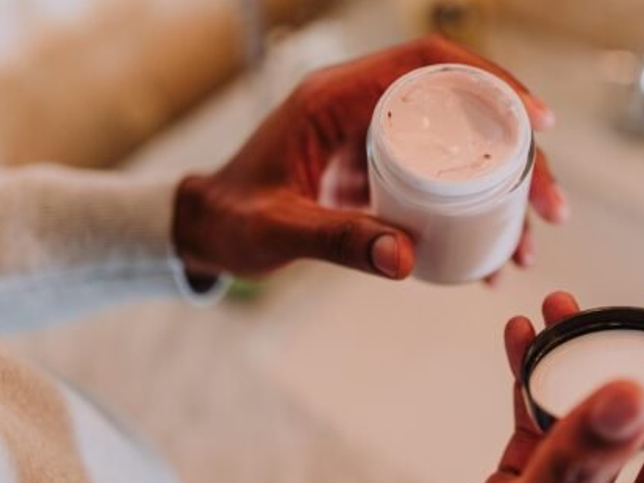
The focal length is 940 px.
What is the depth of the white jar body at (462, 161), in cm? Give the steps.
Endpoints: (451, 64), (451, 285)
True size ≈ 10.6 cm
Apparent size = 285 - 64 = 221 px
Distance from the camera = focal length · true size / apparent size = 940 · 10.6 / 221 = 45.1 cm
